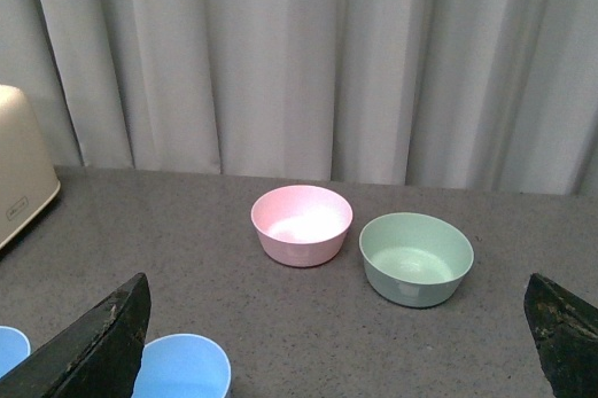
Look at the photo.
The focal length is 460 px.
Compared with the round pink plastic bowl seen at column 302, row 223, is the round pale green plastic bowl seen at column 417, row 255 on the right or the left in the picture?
right
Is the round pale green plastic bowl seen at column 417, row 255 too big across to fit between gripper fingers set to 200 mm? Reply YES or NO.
NO
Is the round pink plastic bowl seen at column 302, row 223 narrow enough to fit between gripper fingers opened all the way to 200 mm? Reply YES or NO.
YES
